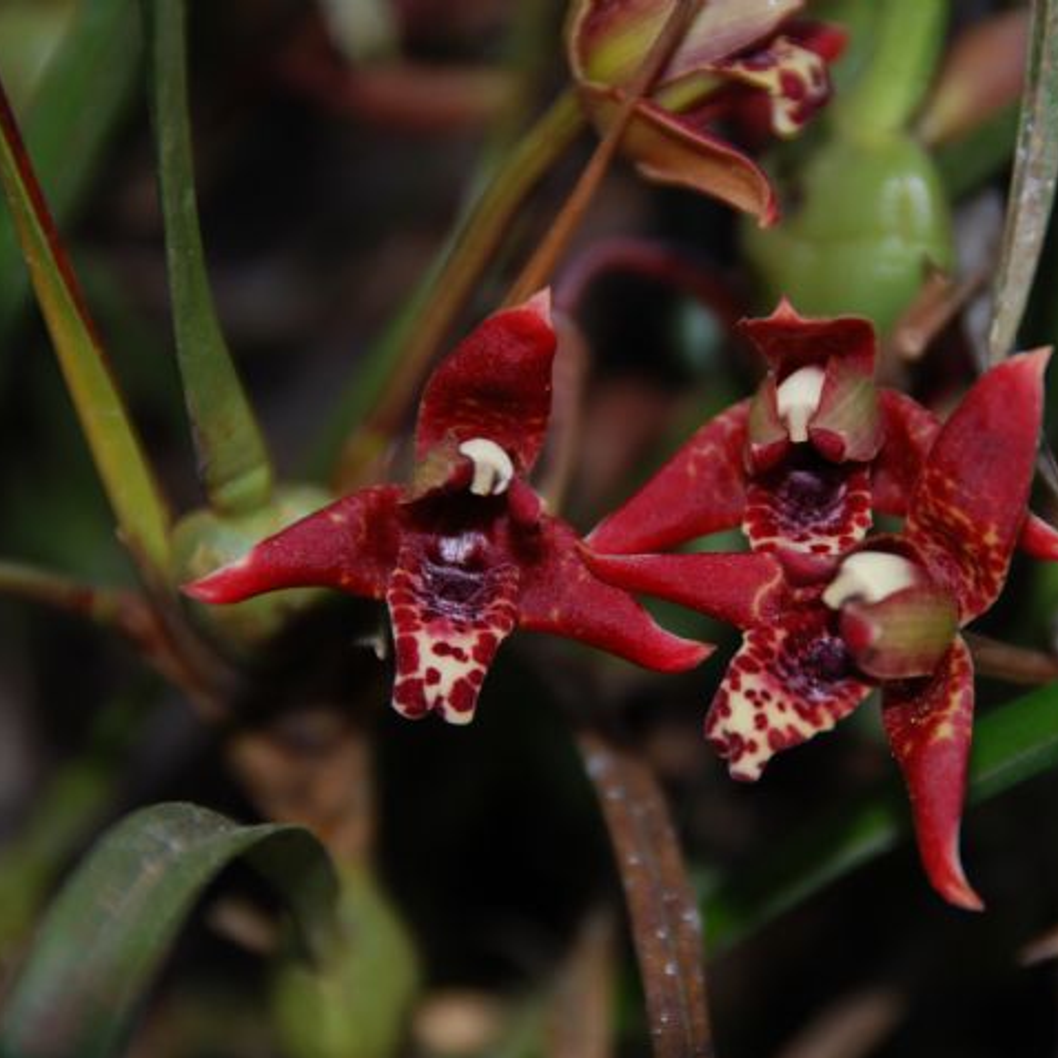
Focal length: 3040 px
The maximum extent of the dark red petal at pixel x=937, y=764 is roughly 1.9 centimeters.
